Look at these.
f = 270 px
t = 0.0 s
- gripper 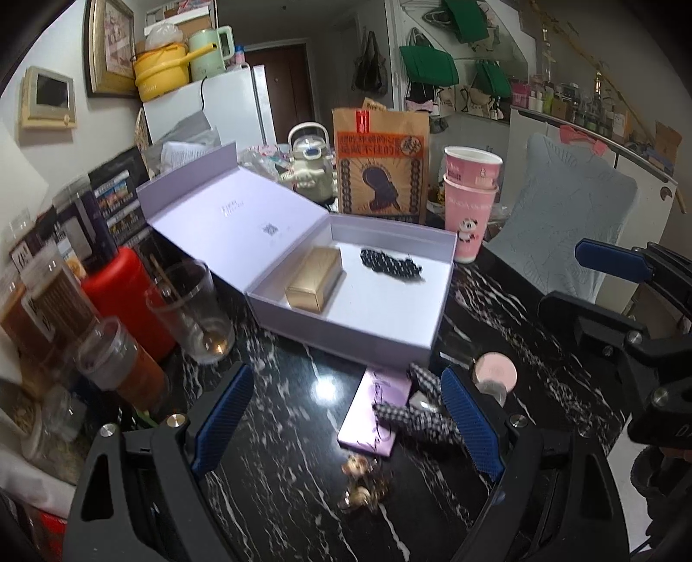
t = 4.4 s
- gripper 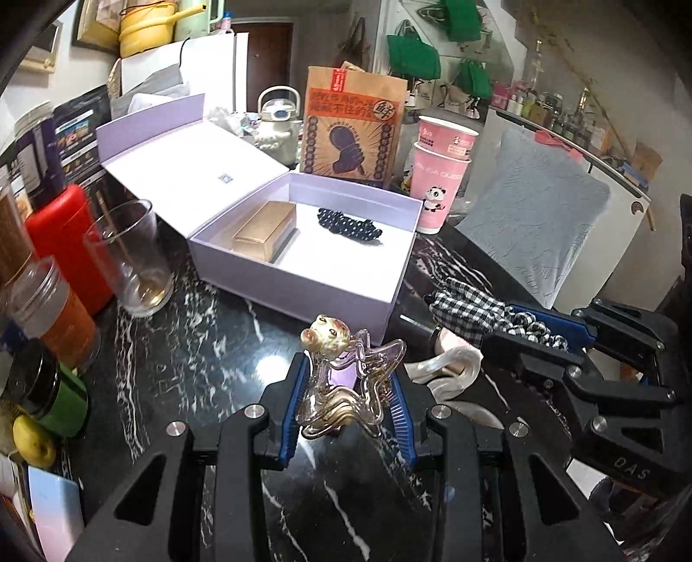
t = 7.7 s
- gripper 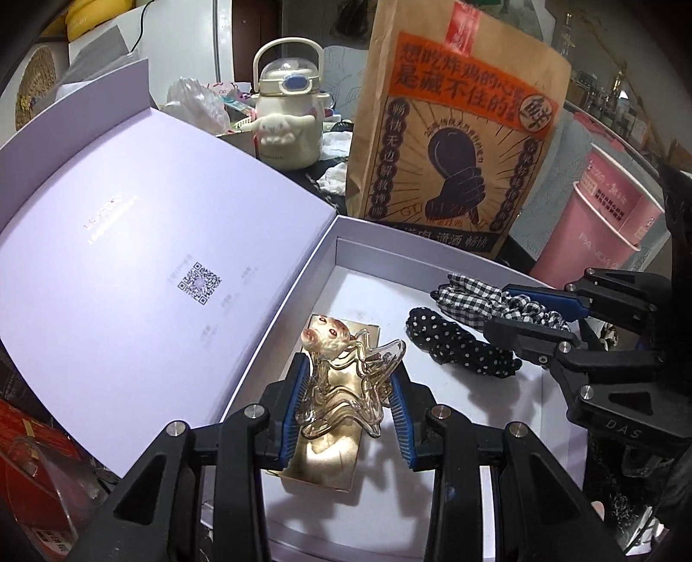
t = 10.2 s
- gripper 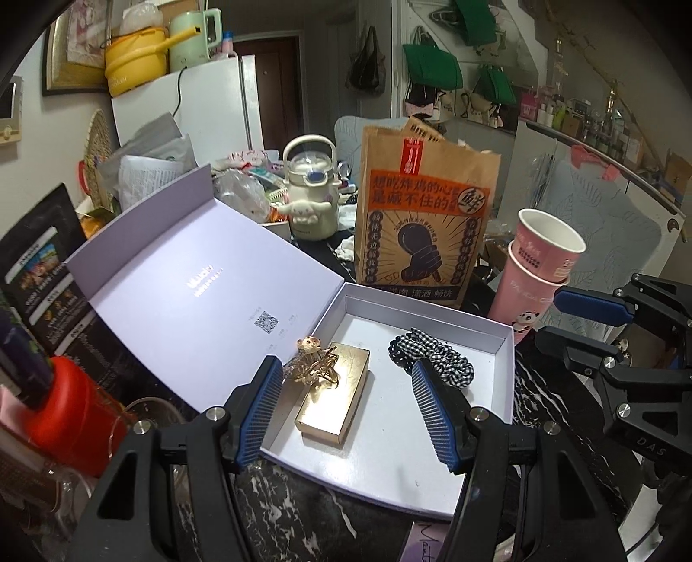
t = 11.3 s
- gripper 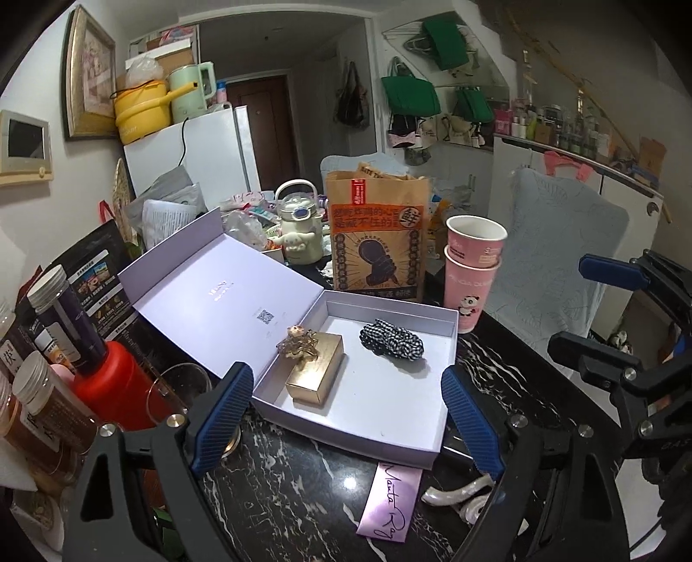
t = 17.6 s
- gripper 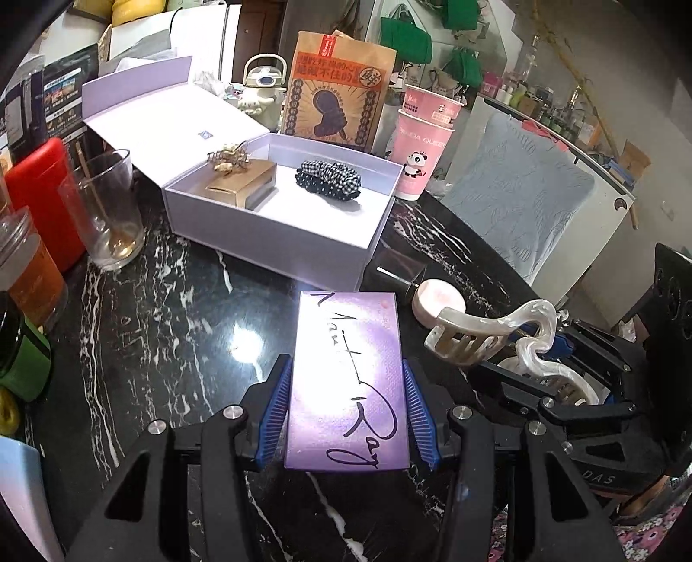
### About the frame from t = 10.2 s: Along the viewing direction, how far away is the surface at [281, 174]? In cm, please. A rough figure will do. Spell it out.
Sixty-nine centimetres

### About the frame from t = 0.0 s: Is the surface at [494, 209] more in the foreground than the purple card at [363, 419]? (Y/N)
N

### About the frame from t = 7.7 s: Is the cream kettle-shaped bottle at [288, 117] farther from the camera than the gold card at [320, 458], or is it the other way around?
The cream kettle-shaped bottle

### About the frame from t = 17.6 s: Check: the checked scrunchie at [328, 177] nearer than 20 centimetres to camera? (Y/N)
N

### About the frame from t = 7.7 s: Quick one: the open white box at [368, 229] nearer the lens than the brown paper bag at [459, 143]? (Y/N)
N

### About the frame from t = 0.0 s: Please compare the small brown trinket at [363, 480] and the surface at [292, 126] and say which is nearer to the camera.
The small brown trinket at [363, 480]

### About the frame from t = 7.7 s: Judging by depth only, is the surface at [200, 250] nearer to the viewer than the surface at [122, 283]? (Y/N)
N

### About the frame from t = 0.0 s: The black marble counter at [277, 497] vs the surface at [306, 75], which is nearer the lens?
The black marble counter at [277, 497]

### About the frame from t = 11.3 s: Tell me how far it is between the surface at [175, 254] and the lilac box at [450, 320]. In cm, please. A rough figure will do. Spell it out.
Forty-four centimetres

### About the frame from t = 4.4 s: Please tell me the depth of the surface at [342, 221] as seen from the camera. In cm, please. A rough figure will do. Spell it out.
Thirty-six centimetres

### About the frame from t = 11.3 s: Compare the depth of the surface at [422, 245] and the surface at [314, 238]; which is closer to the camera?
The surface at [422, 245]

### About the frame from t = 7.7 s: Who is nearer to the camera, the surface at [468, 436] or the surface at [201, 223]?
The surface at [468, 436]

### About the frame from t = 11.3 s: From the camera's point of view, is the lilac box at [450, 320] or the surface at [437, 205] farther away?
The surface at [437, 205]

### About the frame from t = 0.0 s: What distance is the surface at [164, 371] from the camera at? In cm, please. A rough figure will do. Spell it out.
Twenty-nine centimetres

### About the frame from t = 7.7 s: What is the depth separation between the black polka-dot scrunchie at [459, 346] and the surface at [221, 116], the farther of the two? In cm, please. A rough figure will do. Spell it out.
Six centimetres

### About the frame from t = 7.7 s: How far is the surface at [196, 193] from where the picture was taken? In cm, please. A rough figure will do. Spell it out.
Fifteen centimetres

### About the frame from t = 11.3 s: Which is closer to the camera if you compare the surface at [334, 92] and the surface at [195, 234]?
The surface at [195, 234]

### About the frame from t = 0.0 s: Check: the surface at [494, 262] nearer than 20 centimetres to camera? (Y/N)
N

